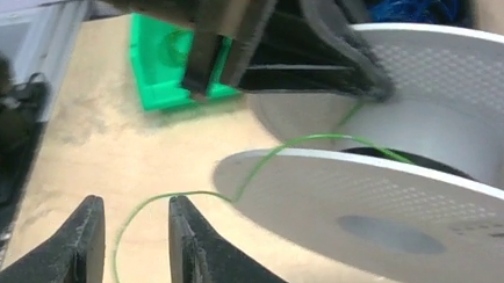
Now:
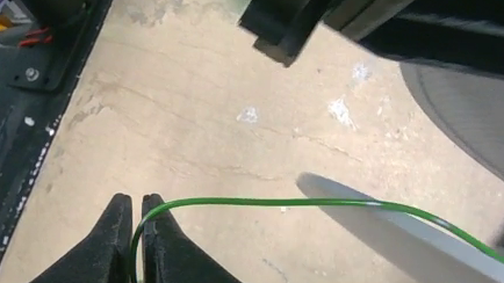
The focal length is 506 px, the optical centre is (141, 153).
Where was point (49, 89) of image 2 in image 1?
[0, 203]
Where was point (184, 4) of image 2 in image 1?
[105, 126]
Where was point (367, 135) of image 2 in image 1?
hidden
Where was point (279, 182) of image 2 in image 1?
hidden
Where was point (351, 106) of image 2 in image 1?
hidden
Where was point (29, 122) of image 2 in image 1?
out of view
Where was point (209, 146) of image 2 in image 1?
[143, 226]
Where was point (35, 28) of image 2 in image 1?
out of view
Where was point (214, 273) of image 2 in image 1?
on the gripper
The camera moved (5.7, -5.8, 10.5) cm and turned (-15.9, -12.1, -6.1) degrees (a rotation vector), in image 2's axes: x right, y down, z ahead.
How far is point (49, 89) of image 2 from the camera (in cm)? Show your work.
Match in image 1: (0, 203)
Lens distortion: small
With the camera's turn undone = (0, 203) rotated by (15.9, 12.1, 6.1) degrees = (113, 52)
Shift in x = 113 − 49 = 64 px
Pixels from centre = 113 − 141 = -28 px
Depth = (focal length × move right − pixels from centre × move ahead) ÷ shift = (506 × 5.7 − (-28) × 10.5) ÷ 64 = (2884.2 − (-294)) ÷ 64 = 3178.2 ÷ 64 = 49.7 cm
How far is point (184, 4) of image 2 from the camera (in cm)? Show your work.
Match in image 1: (105, 126)
Lens distortion: small
With the camera's turn undone = (105, 126) rotated by (15.9, 12.1, 6.1) degrees = (225, -20)
Shift in x = 225 − 184 = 41 px
Pixels from centre = 225 − 141 = 84 px
Depth = (focal length × move right − pixels from centre × move ahead) ÷ shift = (506 × 5.7 − 84 × 10.5) ÷ 41 = (2884.2 − 882) ÷ 41 = 2002.2 ÷ 41 = 48.8 cm
